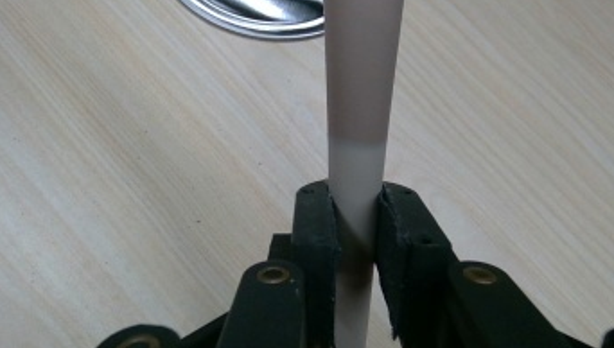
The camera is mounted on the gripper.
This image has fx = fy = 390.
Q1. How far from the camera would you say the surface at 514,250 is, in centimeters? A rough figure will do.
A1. 21 cm

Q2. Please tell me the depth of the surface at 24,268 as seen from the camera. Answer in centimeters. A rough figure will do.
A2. 18 cm

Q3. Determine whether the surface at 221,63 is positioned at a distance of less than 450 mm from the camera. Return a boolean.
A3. true

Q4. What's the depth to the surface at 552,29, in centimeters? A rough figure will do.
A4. 27 cm

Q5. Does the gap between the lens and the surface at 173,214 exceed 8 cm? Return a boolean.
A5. true

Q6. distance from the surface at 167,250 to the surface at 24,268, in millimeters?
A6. 62 mm

